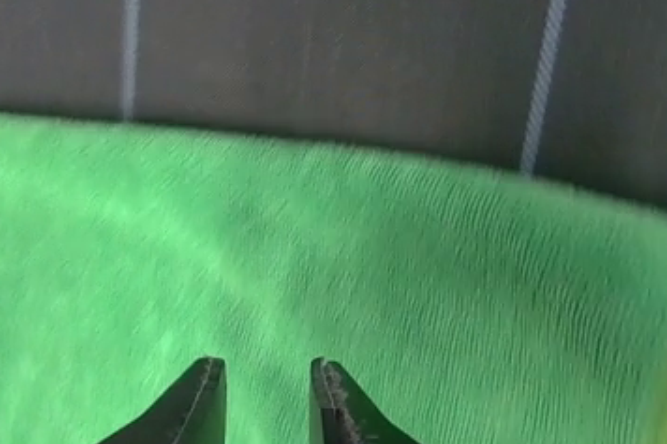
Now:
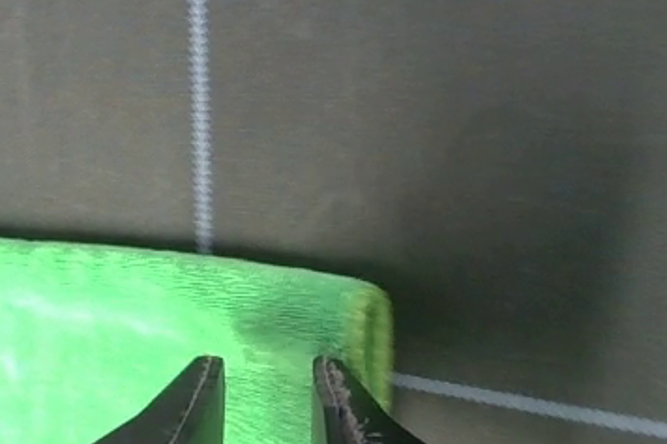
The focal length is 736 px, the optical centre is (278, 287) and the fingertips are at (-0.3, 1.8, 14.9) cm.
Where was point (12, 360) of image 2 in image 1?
[236, 274]
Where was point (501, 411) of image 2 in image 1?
out of view
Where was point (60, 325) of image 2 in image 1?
[310, 240]
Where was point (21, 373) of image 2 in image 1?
[245, 289]
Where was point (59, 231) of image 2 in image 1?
[325, 130]
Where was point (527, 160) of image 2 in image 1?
out of view
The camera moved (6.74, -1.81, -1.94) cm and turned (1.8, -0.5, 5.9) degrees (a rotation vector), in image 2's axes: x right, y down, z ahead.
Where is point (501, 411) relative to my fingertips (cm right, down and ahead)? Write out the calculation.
Match in image 1: out of view, so can't triangulate
Estimated depth: about 14.4 cm
Right of the camera = (x - centre x) * depth / focal length = (501 - 278) * 14.4 / 736 = 4.4 cm
Down from the camera = (y - centre y) * depth / focal length = (411 - 287) * 14.4 / 736 = 2.4 cm
From the fingertips = (right, down, depth) - fingertips = (4.4, 2.4, 14.4) - (-0.3, 1.8, 14.9) = (4.7, 0.6, -0.5) cm
Would the fingertips close on that exact spot? maybe
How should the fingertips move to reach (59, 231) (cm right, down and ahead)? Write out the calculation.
Match in image 1: (325, 130)
Lens distortion: small
Corrected for the turn = (325, 130) rotated by (-1.8, 0.5, -5.9) degrees = (316, 150)
Disparity in x = 316 - 59 = 257 px
Pixels from centre = 316 - 278 = 38 px
Depth = (focal length * move right - pixels from centre * move ahead) / disparity = (736 * 6.74 - 38 * (-1.94)) / 257 = (4960.64 - (-73.72)) / 257 = 5034.36 / 257 = 19.6 cm
Right of the camera = (x - centre x) * depth / focal length = (59 - 278) * 19.6 / 736 = -5.8 cm
Down from the camera = (y - centre y) * depth / focal length = (231 - 287) * 19.6 / 736 = -1.5 cm
From the fingertips = (right, down, depth) - fingertips = (-5.8, -1.5, 19.6) - (-0.3, 1.8, 14.9) = (-5.5, -3.3, 4.7) cm
Would the fingertips close on that exact spot? no
